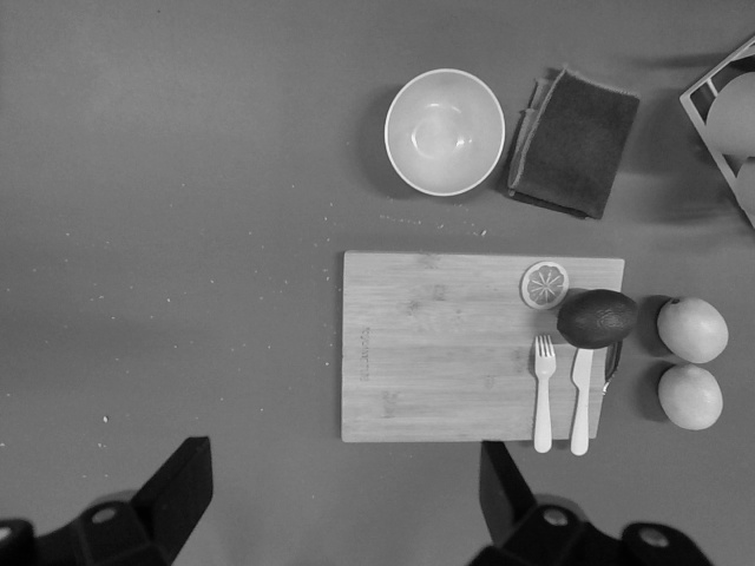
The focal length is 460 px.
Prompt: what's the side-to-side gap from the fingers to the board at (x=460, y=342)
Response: 0.110 m to the right

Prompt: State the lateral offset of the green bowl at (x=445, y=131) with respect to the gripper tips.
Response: 0.083 m to the right

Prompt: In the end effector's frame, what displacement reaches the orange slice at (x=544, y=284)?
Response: 0.204 m to the right, 0.017 m up, 0.367 m forward

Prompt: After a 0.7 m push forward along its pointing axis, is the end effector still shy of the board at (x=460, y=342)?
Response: Nope

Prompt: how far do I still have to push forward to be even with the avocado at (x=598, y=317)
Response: 0.318 m

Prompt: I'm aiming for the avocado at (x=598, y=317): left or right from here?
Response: Right

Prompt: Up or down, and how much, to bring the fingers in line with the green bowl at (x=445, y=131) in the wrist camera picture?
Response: 0.185 m up

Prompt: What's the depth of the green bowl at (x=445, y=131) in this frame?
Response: 0.487 m

